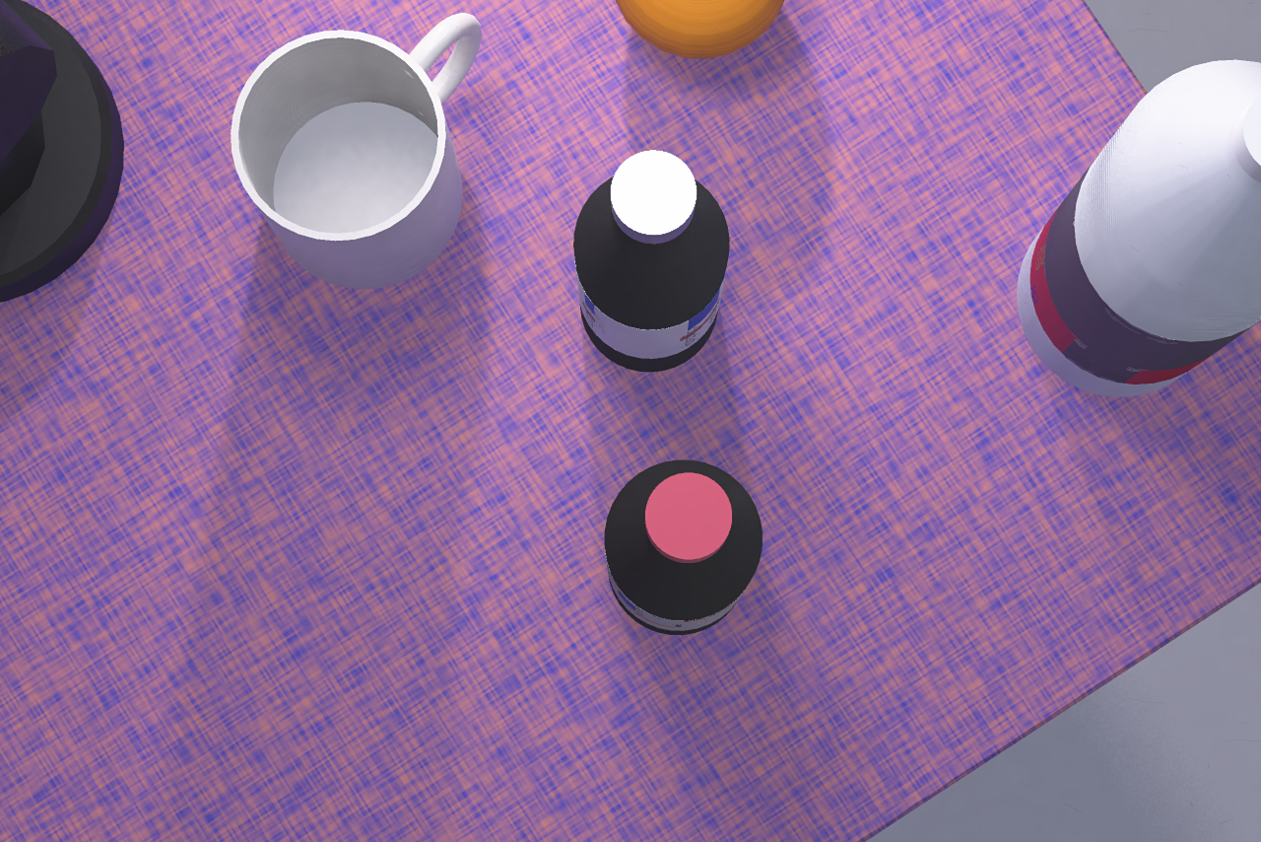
<question>Which is closest to the camera between the bottle near x=650, y=263 and the spot at pixel x=330, y=192?</question>
<answer>The bottle near x=650, y=263 is nearer the lens.</answer>
<question>Along the viewing direction, how far away is the mug near x=356, y=151 (cm)?</question>
<answer>That's 118.5 centimetres.</answer>
<question>Determine the distance from the bottle near x=650, y=263 to the mug near x=356, y=151. Use cm.</question>
<answer>23.2 centimetres</answer>
<question>What's the camera's distance to the spot at pixel x=1090, y=363 (cm)?</question>
<answer>Looks like 111.9 centimetres.</answer>
